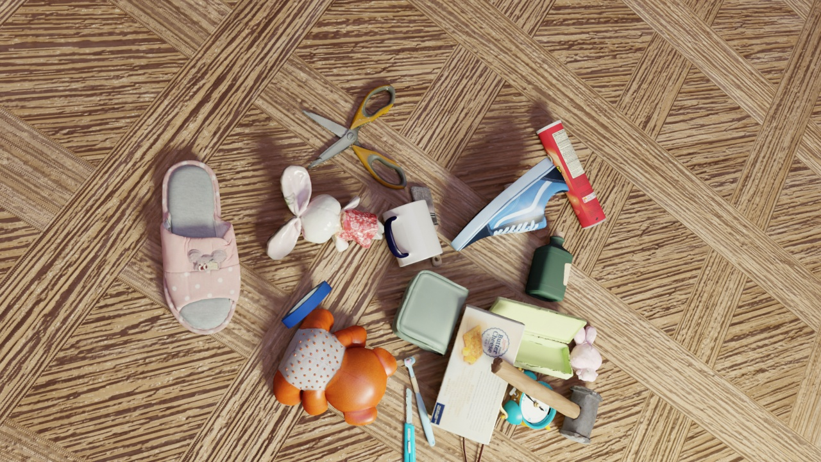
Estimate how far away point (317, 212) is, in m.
0.930
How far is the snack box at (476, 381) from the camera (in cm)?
99.1
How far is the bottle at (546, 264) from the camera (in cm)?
111.1
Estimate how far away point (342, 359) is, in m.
0.892
